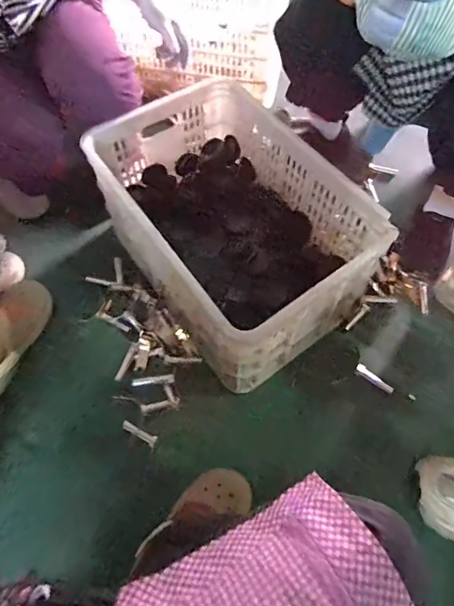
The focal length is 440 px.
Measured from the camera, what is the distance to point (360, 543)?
426 mm

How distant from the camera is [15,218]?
110.4 centimetres

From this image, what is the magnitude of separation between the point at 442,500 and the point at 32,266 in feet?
3.211

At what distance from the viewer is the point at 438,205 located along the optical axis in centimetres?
102.7

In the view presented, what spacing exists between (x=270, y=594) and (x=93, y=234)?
893 mm

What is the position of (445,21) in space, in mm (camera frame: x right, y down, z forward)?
(310, -401, 562)

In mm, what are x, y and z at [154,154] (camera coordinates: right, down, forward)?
(-166, -353, 994)

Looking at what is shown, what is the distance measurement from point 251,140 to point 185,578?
2.907ft

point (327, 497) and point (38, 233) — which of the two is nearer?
point (327, 497)

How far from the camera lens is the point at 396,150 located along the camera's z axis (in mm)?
1139

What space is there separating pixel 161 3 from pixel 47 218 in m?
0.842

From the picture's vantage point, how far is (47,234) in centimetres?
111.4

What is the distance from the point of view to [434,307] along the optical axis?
996 mm

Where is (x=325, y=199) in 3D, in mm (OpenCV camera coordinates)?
(201, -217, 863)

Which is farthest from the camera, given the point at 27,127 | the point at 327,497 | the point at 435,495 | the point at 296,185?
the point at 27,127

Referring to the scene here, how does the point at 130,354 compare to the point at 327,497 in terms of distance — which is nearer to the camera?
the point at 327,497

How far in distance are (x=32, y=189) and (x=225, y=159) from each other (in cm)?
48.6

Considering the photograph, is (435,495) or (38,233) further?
(38,233)

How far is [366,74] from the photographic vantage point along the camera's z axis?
898mm

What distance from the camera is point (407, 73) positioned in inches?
32.90

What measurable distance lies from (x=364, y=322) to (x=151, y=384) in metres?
0.466

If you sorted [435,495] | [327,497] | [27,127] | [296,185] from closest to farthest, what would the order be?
[327,497]
[435,495]
[296,185]
[27,127]

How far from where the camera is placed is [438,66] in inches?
31.25
